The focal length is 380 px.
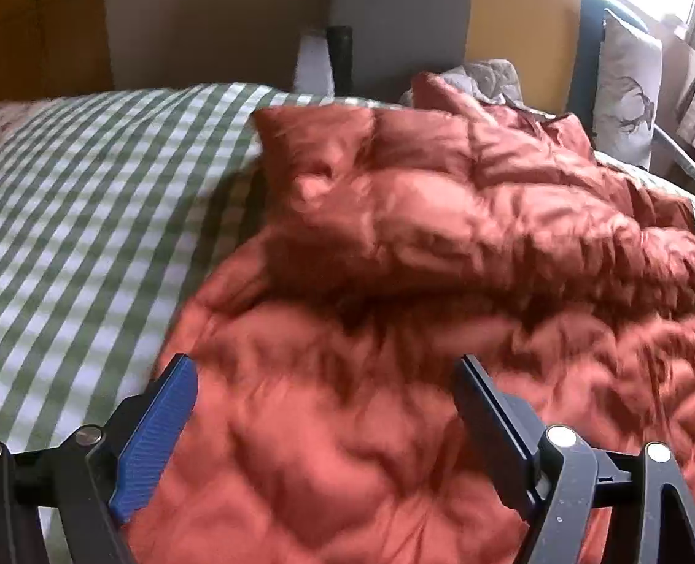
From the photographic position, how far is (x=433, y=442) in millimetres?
150

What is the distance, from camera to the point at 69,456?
0.058 m

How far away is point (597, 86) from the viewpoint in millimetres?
899

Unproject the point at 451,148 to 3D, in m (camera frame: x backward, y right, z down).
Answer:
(-0.232, 0.069, -0.087)

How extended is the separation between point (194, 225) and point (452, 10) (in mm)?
964

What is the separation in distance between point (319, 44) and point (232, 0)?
1.701 ft

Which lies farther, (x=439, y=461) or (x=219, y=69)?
(x=219, y=69)

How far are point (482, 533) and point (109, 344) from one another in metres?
0.218

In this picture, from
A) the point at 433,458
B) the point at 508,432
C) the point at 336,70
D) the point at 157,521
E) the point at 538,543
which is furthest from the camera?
the point at 336,70

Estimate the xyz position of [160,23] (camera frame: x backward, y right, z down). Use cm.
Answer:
(-95.9, -63.2, -88.2)

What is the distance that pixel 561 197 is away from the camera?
0.678 ft

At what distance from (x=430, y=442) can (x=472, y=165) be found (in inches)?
6.69

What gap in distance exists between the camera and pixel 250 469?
132mm

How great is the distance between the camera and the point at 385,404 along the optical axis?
0.516 ft

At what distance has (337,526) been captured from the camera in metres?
0.123

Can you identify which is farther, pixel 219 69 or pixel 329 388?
pixel 219 69

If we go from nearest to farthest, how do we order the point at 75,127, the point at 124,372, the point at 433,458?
the point at 433,458 < the point at 124,372 < the point at 75,127

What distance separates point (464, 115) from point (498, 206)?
6.42 inches

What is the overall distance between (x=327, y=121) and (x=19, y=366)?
260 mm

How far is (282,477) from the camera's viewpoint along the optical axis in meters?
0.130

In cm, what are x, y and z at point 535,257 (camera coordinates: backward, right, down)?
(-17.6, 9.5, -1.2)

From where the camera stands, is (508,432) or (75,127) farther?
(75,127)

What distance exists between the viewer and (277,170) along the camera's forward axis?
0.777ft
